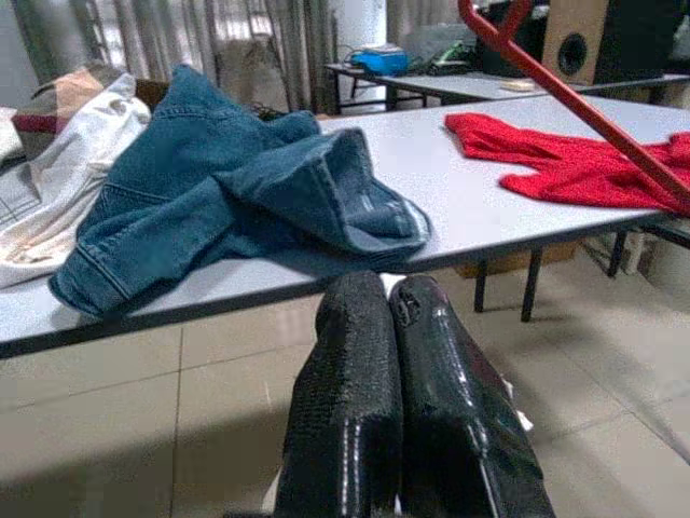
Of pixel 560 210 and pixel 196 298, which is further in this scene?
pixel 560 210

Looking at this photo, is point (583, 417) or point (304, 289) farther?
point (583, 417)

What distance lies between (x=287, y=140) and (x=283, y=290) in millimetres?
256

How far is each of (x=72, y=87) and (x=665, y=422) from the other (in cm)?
129.0

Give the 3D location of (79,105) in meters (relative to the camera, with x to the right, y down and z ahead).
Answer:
(-0.269, -0.154, 0.441)

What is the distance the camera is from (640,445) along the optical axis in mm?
963

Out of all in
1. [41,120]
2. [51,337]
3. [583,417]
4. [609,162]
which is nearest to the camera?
[51,337]

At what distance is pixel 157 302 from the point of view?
343 millimetres

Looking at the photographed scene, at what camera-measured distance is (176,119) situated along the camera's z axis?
0.46m

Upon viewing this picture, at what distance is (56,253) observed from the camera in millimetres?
398

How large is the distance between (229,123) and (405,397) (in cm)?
48.8

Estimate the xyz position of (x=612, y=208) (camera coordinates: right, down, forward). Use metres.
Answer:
(0.278, -0.052, 0.454)

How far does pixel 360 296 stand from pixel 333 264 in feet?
0.99

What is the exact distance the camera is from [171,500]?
0.92m

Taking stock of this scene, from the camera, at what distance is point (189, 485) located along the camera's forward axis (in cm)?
94.2

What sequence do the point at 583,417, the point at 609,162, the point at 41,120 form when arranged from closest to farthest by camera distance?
the point at 41,120 → the point at 609,162 → the point at 583,417

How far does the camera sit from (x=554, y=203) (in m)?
0.48

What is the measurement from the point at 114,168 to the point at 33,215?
3.25 inches

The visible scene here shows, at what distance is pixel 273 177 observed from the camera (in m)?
0.34

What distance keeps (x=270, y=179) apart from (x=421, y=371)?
30.1 cm

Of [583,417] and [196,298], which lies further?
[583,417]

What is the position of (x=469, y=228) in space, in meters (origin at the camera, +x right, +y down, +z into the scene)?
(0.124, -0.030, 0.441)

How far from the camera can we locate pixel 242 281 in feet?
1.20
